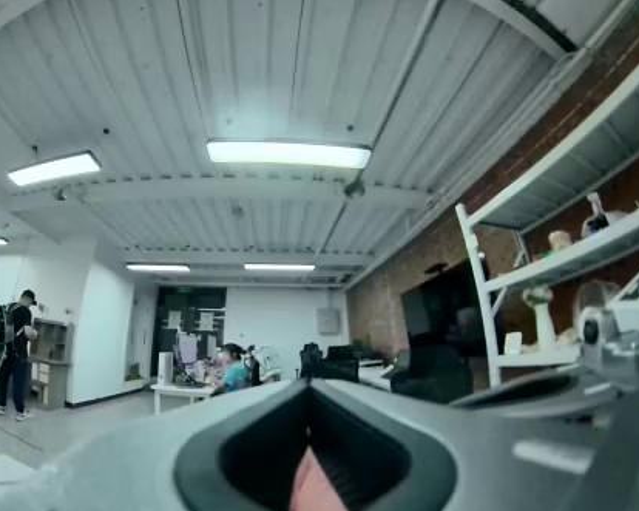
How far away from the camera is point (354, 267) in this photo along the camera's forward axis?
5.050 metres

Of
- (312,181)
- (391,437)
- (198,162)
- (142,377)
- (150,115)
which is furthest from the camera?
(142,377)

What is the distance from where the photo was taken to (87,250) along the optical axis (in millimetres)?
2798

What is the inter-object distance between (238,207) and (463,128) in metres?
2.630

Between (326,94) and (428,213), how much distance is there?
168.1 centimetres

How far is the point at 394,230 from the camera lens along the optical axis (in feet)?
12.061

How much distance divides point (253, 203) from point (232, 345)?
68.57 inches

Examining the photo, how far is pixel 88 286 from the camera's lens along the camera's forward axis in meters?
2.675

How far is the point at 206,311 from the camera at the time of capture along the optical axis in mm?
4903

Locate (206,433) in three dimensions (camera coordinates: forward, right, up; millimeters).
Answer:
(55, -34, -54)

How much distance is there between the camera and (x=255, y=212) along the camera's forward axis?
3008 millimetres

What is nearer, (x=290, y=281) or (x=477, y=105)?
(x=477, y=105)

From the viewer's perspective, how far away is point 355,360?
2731mm

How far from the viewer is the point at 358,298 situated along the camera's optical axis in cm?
498.7

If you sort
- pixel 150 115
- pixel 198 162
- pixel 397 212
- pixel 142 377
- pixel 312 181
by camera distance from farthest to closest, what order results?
pixel 142 377 > pixel 397 212 > pixel 312 181 > pixel 198 162 > pixel 150 115

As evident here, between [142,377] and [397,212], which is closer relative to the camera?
[397,212]

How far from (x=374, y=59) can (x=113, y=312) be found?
510.5cm

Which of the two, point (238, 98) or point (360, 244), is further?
point (360, 244)

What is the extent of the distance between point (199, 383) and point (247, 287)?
3.535 meters

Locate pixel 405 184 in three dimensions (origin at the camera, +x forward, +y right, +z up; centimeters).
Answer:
(267.3, 101.9, 84.6)

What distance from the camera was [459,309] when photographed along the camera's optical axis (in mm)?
1751

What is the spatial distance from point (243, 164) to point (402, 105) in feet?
5.009

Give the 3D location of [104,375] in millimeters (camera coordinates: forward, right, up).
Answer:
(2754, -3661, -2045)
